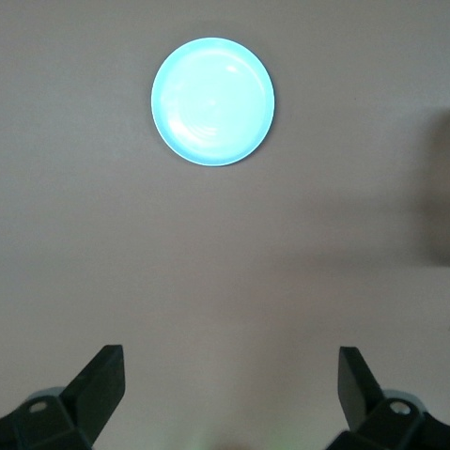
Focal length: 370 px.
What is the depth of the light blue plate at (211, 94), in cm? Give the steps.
Physical size: about 18.4 cm
Edges: (168, 57), (257, 146)
Size in pixels = sqrt((257 - 168)^2 + (146 - 57)^2) = 126 px
Distance from the camera = focal length * physical size / size in pixels = 370 * 18.4 / 126 = 54.0 cm
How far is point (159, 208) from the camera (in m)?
0.592
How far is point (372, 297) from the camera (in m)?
0.621
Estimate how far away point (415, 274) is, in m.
0.613
